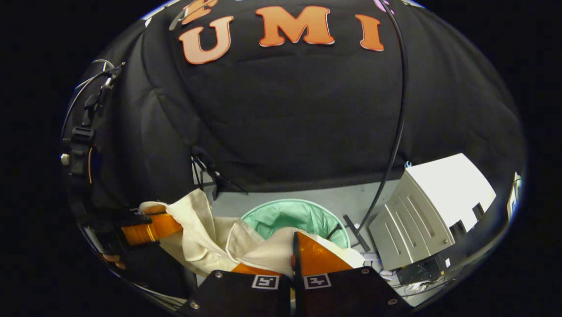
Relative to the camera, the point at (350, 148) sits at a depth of 103.7 cm.
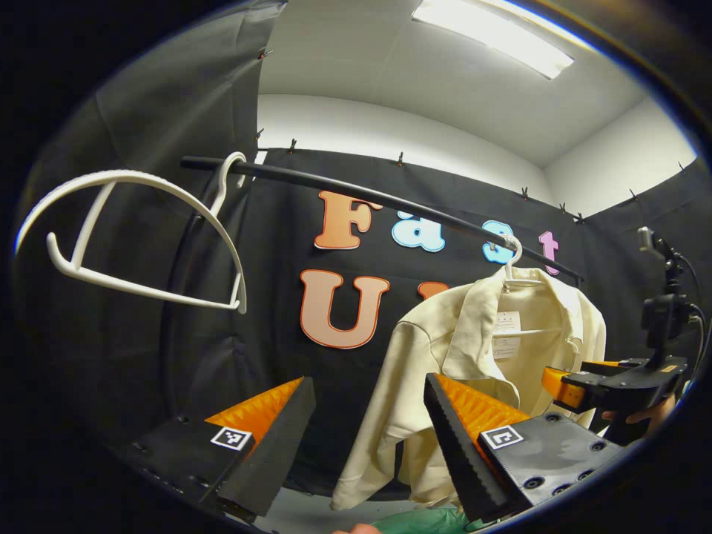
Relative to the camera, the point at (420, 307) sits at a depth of 40.7 cm.
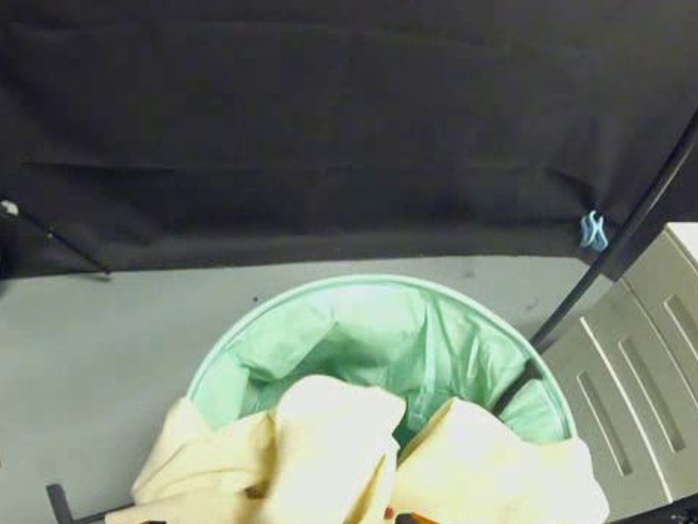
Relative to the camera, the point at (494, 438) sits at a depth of 45.0 cm.
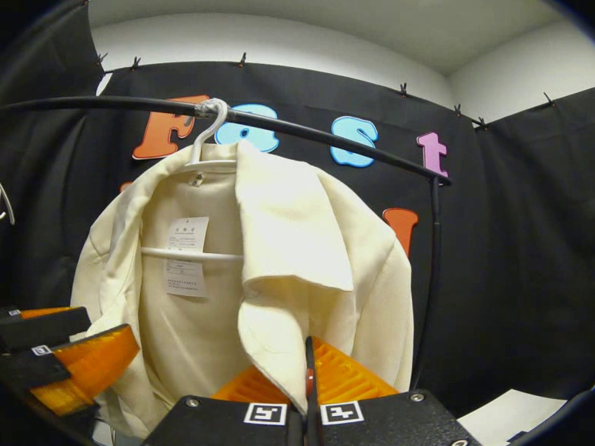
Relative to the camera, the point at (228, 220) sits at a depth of 23.7 cm.
